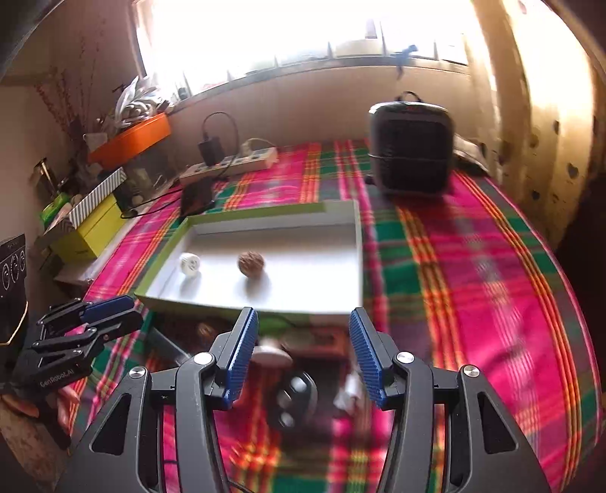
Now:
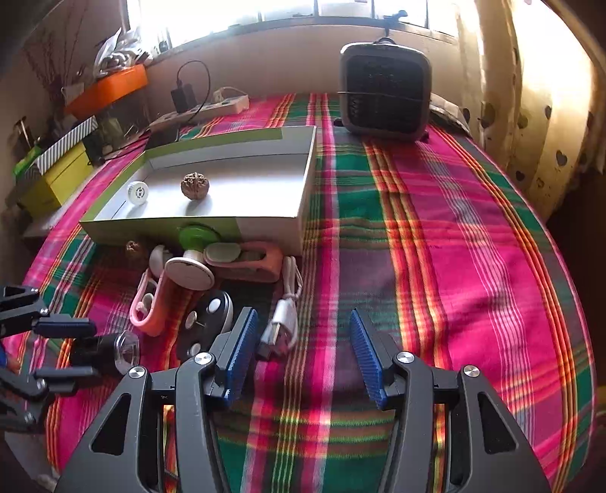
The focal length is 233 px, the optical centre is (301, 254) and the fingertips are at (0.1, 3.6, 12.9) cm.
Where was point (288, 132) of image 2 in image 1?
[330, 206]
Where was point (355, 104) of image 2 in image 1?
[387, 168]
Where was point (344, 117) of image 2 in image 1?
[376, 179]
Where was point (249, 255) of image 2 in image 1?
[319, 340]
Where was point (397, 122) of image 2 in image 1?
[425, 183]
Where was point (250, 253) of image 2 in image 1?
[320, 339]
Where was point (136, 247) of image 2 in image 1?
[210, 331]
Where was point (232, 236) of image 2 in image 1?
[303, 323]
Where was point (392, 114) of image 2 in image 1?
[421, 175]
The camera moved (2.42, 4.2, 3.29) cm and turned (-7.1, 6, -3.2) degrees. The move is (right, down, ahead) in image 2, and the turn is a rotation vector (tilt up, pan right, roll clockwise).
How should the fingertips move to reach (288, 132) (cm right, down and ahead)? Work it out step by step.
Same point in image 1: (330, 206)
Lens distortion: too large to triangulate
Depth ≈ 22.0 cm
Right of the camera ≈ -1.4 cm
Down from the camera ≈ -12.8 cm
From the fingertips = (right, down, depth) - fingertips = (-1.4, -12.8, 22.0) - (0.1, 3.6, 12.9) = (-1.5, -16.4, 9.1) cm
Between the fingers? no
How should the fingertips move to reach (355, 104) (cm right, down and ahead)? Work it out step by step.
Same point in image 1: (387, 168)
Lens distortion: too large to triangulate
Depth ≈ 23.6 cm
Right of the camera ≈ 6.6 cm
Down from the camera ≈ -18.1 cm
From the fingertips = (right, down, depth) - fingertips = (6.6, -18.1, 23.6) - (0.1, 3.6, 12.9) = (6.5, -21.7, 10.7) cm
Between the fingers? no
